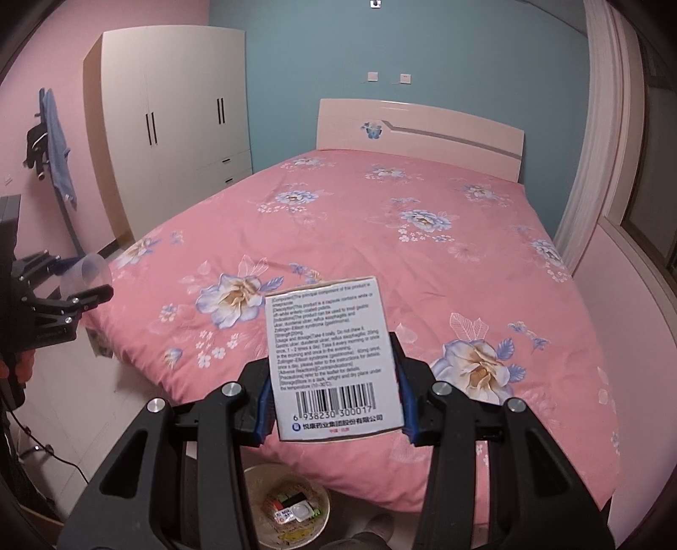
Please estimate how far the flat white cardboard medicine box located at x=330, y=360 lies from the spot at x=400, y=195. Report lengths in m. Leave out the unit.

1.27

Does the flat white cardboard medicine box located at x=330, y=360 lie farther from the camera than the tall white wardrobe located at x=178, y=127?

No.

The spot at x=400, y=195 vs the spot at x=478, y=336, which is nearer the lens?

spot at x=478, y=336

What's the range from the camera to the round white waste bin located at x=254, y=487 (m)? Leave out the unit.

0.54

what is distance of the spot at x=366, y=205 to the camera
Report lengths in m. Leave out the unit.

1.11

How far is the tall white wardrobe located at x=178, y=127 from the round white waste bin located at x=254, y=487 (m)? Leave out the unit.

2.41

